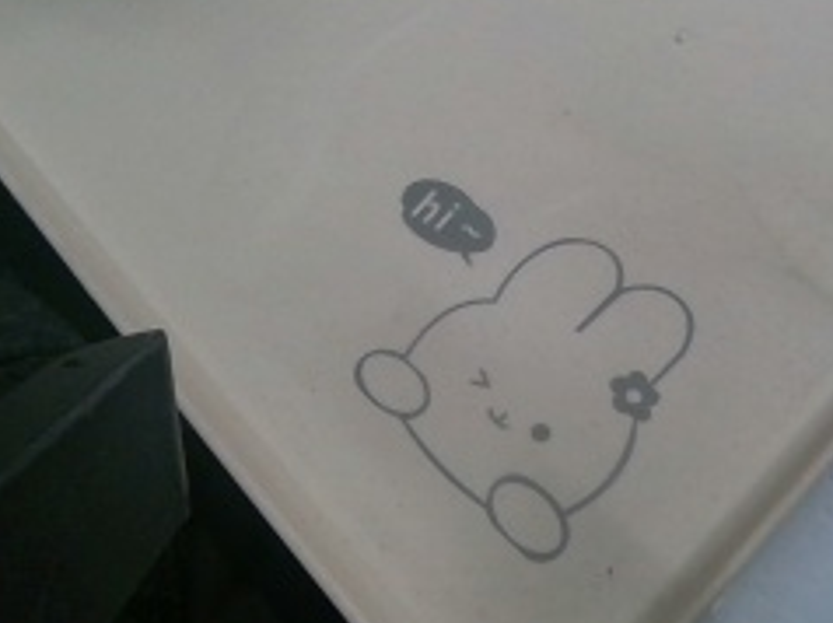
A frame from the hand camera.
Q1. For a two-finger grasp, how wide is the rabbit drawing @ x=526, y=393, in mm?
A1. 68 mm.

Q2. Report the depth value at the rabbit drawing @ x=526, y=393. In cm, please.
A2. 18.3 cm.

